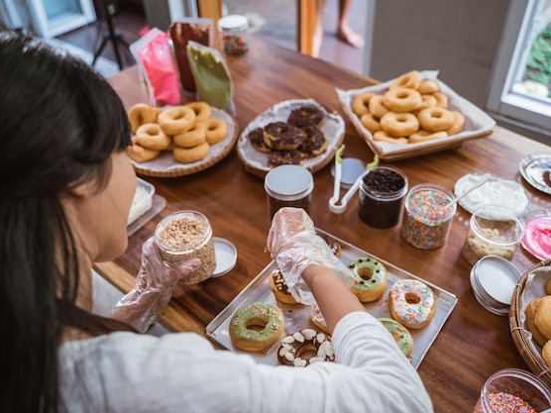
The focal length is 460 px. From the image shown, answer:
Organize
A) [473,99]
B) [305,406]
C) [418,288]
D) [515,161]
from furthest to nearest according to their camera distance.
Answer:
[473,99] > [515,161] > [418,288] > [305,406]

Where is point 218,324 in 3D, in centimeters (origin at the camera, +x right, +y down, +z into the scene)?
(-13, 28, 108)

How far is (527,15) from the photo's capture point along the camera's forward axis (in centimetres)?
210

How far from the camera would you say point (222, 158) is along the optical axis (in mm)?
1538

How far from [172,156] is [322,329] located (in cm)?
81

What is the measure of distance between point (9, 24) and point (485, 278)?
184 inches

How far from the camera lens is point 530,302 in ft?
3.31

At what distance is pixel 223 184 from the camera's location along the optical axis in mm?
1468

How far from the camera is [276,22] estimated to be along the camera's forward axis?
4.22 meters

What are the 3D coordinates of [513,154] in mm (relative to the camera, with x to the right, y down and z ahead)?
(781, -172, 1509)

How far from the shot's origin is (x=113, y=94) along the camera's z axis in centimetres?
73

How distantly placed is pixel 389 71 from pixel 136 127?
174 centimetres

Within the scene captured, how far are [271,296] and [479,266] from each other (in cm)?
52

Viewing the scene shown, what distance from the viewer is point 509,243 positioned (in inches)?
44.1

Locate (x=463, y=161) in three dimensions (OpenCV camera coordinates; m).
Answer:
(0.61, -0.14, 1.49)

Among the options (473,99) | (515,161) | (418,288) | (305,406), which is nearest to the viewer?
(305,406)

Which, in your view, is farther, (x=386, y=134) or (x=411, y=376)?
(x=386, y=134)

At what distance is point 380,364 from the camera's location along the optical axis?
784 millimetres

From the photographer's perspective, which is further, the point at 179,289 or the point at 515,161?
the point at 515,161

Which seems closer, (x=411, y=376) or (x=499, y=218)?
(x=411, y=376)

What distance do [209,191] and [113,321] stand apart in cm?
75

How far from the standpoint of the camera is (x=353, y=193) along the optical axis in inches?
53.6

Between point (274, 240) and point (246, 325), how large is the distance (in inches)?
8.2
